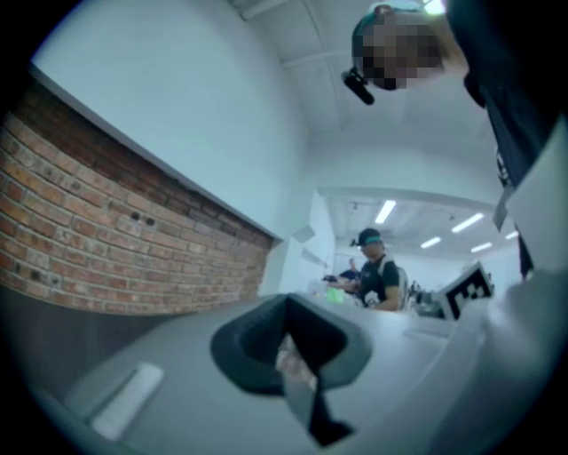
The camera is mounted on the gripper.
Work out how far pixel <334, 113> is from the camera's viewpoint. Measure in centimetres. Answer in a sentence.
From the lens, pixel <334, 113> is about 140.7 centimetres away.

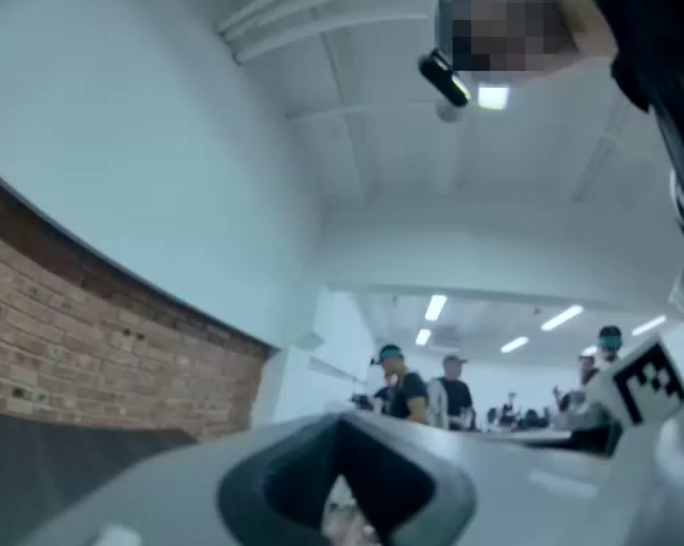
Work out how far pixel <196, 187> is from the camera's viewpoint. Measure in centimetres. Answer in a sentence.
From the lens, pixel <196, 187> is about 88.4 centimetres away.

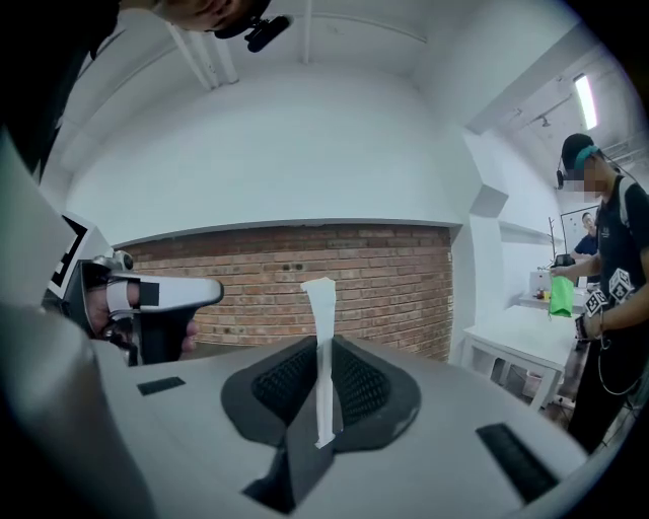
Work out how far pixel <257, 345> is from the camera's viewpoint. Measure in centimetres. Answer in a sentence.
From the lens, pixel <257, 345> is about 75.3 centimetres away.

